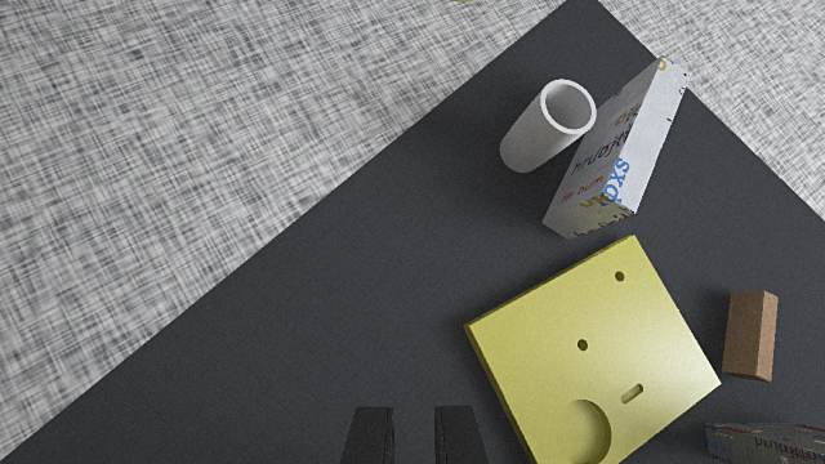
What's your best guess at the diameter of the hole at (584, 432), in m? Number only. 0.038
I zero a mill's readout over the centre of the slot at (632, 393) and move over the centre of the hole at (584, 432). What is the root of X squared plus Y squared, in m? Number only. 0.042
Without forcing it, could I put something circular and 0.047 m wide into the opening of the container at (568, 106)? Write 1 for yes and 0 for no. 0
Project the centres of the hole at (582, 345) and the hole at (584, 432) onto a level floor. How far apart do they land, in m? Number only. 0.051
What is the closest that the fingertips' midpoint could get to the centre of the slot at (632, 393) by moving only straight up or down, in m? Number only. 0.167
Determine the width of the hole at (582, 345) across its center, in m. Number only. 0.007
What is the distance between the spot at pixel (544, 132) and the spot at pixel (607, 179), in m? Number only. 0.045
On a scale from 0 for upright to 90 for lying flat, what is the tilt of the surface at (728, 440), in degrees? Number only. 0
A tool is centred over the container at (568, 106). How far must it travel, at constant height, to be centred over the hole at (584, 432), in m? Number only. 0.190
